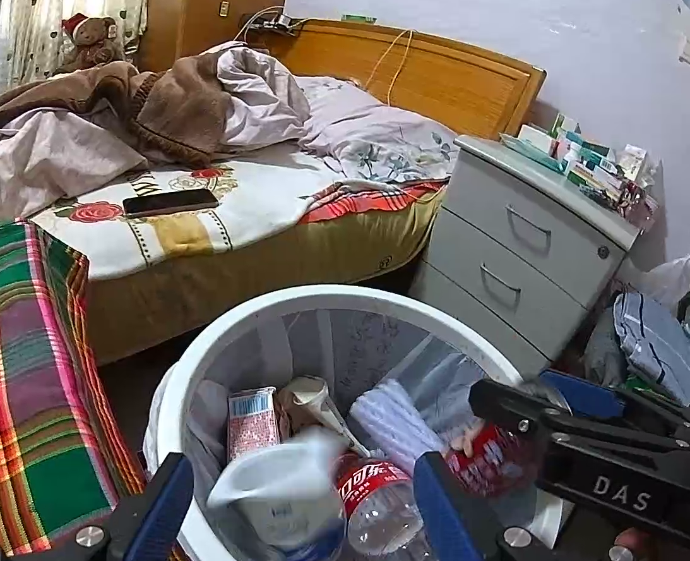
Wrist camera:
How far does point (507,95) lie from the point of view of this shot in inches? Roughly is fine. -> I'd say 37 in.
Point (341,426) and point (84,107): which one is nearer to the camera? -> Point (341,426) is nearer.
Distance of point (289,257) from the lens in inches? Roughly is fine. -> Around 25 in.
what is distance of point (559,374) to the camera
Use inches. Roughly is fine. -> Approximately 8 in.
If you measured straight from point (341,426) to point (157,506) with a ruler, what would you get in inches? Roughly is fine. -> 9 in
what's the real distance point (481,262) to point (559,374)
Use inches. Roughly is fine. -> Somewhere around 23 in.
